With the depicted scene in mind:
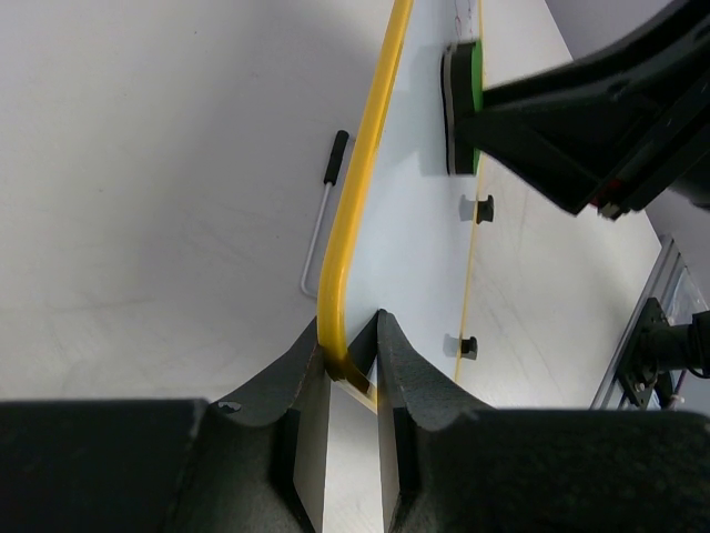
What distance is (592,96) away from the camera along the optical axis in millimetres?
196

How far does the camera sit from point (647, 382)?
0.595 metres

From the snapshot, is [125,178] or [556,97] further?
[125,178]

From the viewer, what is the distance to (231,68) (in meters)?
0.316

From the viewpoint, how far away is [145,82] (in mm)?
278

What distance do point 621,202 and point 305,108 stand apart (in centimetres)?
24.0

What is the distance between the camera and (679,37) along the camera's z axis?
0.659 ft

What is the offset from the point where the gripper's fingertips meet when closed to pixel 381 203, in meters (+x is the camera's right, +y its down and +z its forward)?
(0.010, -0.042, 0.004)

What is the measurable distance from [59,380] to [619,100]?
30.3cm

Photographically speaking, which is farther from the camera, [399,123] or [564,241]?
[564,241]

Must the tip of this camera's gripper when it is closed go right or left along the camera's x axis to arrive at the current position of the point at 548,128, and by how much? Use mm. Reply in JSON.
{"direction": "right", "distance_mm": 97}

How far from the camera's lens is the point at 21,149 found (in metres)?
0.232

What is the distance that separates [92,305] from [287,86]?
0.216 meters

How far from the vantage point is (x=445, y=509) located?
0.138 feet

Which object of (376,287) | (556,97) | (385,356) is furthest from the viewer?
(556,97)

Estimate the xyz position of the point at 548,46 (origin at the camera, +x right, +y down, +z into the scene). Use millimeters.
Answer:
(287, -342, 648)

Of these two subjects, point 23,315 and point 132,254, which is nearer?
point 23,315

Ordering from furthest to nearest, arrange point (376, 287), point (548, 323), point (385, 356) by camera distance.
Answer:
point (548, 323) → point (376, 287) → point (385, 356)

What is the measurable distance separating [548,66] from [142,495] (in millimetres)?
744

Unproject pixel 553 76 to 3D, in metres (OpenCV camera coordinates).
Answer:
(0.100, -0.101, 0.221)

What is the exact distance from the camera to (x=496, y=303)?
447 millimetres

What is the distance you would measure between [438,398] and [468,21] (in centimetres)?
29.6

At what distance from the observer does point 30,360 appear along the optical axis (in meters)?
0.218

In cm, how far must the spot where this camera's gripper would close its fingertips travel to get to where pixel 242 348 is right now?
15.5

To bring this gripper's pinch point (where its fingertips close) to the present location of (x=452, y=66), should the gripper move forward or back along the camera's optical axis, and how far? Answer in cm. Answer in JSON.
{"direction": "forward", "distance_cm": 7.7}

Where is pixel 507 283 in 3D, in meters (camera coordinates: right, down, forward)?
(0.160, 0.011, 0.464)

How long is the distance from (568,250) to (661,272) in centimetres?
31.1
